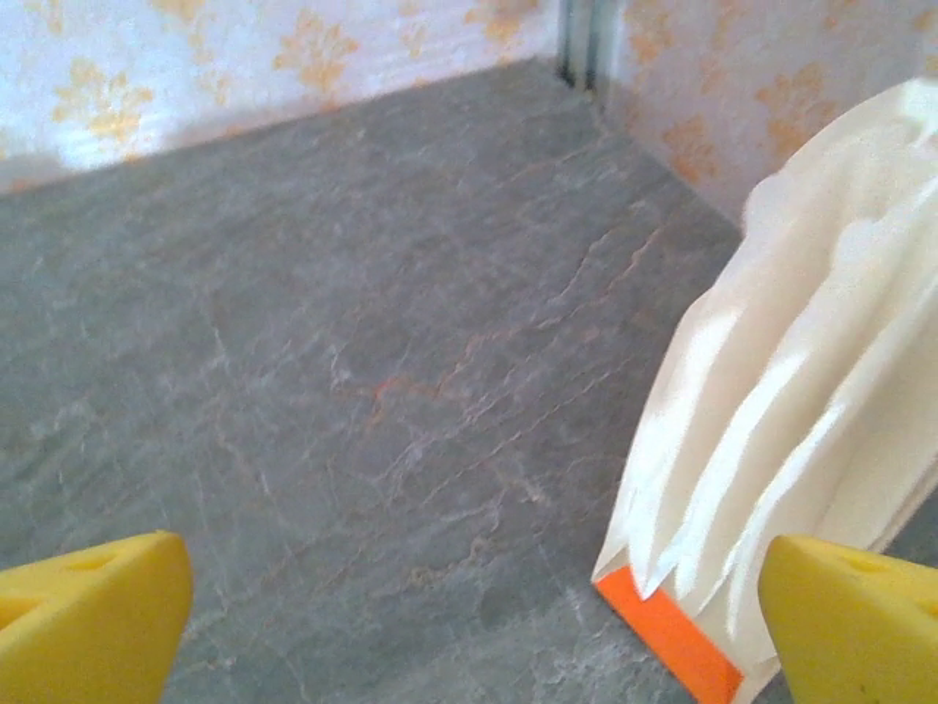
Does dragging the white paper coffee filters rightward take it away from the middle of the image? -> Yes.
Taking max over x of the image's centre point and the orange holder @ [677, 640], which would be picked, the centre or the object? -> The object.
